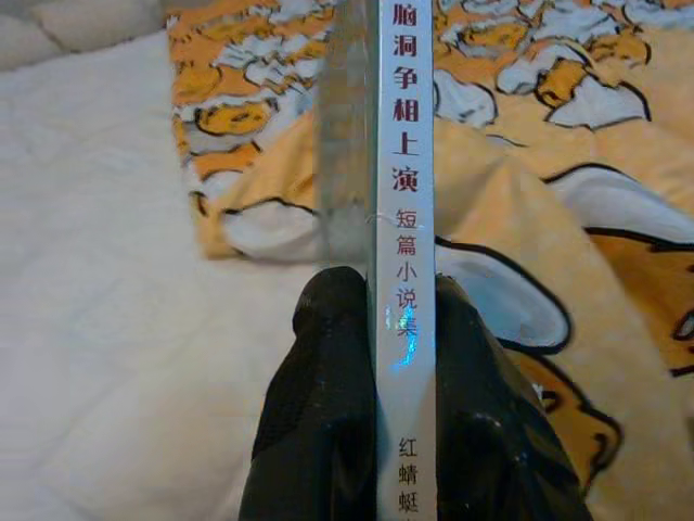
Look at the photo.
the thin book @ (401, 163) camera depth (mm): 75
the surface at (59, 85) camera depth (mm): 859
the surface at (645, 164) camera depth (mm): 388
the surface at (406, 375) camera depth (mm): 68
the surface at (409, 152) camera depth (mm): 75
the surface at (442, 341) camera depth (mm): 71
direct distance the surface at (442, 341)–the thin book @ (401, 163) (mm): 30
